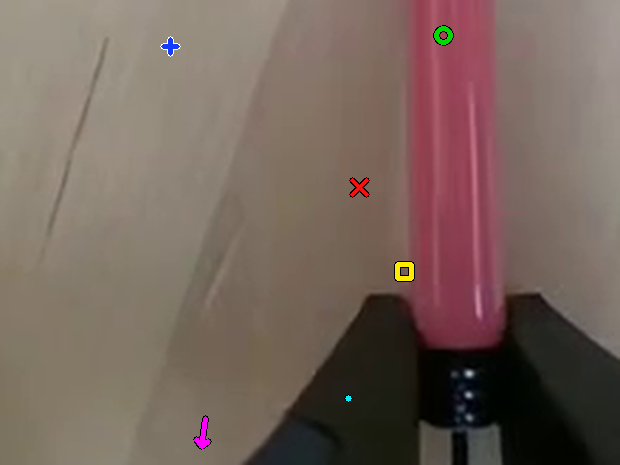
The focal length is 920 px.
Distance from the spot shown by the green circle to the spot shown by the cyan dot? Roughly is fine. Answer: Roughly 4 cm in a straight line.
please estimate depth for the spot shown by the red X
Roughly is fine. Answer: About 11 cm from the camera.
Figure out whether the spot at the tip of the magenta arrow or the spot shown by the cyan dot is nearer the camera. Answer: The nearer one is the spot shown by the cyan dot.
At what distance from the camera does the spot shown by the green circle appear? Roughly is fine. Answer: I'd say 9 cm.
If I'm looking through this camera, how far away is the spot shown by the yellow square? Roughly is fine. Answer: Its depth is about 11 cm.
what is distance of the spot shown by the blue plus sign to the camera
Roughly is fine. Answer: I'd say 11 cm.
